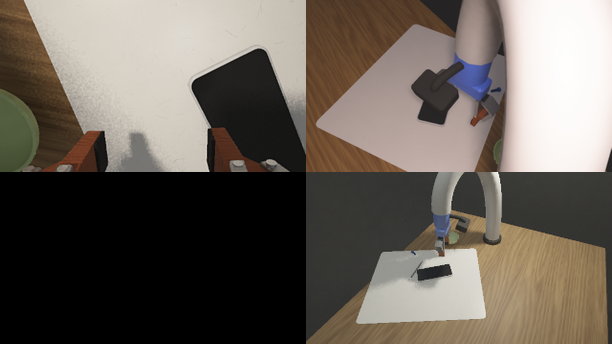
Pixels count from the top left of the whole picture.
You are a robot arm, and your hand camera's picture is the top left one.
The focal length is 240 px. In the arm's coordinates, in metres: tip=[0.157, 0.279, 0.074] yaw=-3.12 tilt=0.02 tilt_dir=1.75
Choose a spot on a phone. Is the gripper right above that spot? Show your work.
Phone: pixel (251, 108)
Spot straight below the gripper: (160, 109)
Offset right in the picture ~ 0.079 m
Offset up in the picture ~ 0.001 m
Picture right, in the arm's axes = (cos(yaw), sin(yaw)) = (cos(-3.12), sin(-3.12)) = (-1.000, -0.022)
Picture up, in the arm's axes = (-sin(yaw), cos(yaw)) = (0.022, -1.000)
Move = offset right * picture right + offset up * picture up = 0.079 * (-1.000, -0.022) + 0.001 * (0.022, -1.000) = (-0.079, -0.003) m
Target = tip + move = (0.157, 0.279) + (-0.079, -0.003) = (0.078, 0.276) m
Distance to move = sqrt((-0.079)**2 + (-0.003)**2) = 0.079 m
Lined up (within 0.02 m)? 0.079 >= 0.02, so no
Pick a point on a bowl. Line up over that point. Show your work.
Bowl: pixel (0, 133)
Spot straight below the gripper: (160, 109)
Offset right in the picture ~ -0.141 m
Offset up in the picture ~ -0.017 m
Picture right, in the arm's axes = (cos(yaw), sin(yaw)) = (cos(-3.12), sin(-3.12)) = (-1.000, -0.022)
Picture up, in the arm's axes = (-sin(yaw), cos(yaw)) = (0.022, -1.000)
Move = offset right * picture right + offset up * picture up = -0.141 * (-1.000, -0.022) + (-0.017) * (0.022, -1.000) = (0.141, 0.020) m
Target = tip + move = (0.157, 0.279) + (0.141, 0.020) = (0.298, 0.299) m
Distance to move = sqrt(0.141**2 + 0.020**2) = 0.142 m
Already lined up (within 0.02 m)? 0.142 >= 0.02, so no
